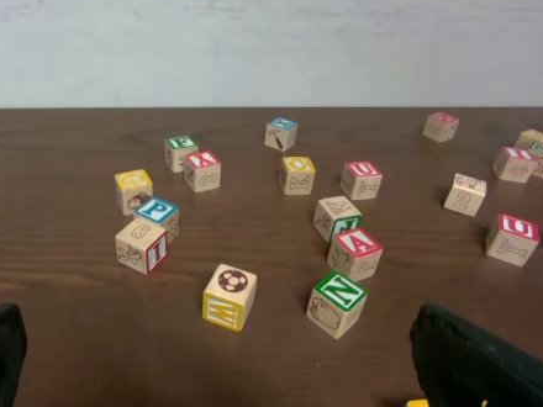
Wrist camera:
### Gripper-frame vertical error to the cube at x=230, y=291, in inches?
Down by 4.5in.

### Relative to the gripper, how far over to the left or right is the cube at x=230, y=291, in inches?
Right by 0.4in.

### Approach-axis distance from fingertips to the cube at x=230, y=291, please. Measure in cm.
14.5cm.

